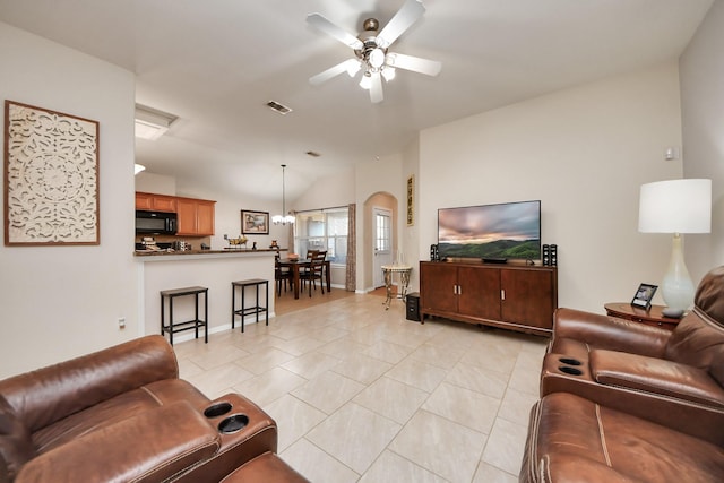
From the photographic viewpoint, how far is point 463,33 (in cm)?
226

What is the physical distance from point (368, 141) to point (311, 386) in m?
3.95

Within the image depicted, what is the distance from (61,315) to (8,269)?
1.68 feet

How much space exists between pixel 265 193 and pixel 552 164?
253 inches

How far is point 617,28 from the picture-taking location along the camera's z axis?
223 centimetres

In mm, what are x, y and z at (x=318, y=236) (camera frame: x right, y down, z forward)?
(-1210, -126, 7508)

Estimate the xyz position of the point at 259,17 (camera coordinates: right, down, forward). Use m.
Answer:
(-0.80, -1.76, 2.12)

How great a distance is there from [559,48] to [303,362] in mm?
3767

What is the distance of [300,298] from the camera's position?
5703mm

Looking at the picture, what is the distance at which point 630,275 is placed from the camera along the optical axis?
285cm

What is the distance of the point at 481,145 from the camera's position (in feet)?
12.2

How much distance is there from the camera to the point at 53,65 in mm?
2359

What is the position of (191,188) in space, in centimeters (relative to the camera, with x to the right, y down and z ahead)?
(-397, -124, 630)

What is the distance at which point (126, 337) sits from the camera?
276cm

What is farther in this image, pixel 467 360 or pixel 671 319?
pixel 467 360

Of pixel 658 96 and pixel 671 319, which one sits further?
pixel 658 96

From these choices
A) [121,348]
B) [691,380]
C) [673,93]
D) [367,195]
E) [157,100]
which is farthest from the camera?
[367,195]

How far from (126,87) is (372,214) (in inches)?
183

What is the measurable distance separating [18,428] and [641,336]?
2.78 meters

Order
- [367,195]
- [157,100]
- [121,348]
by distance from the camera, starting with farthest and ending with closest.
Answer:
[367,195]
[157,100]
[121,348]

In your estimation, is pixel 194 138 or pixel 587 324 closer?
pixel 587 324

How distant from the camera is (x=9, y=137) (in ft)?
7.09

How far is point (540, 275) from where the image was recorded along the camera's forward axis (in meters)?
2.99
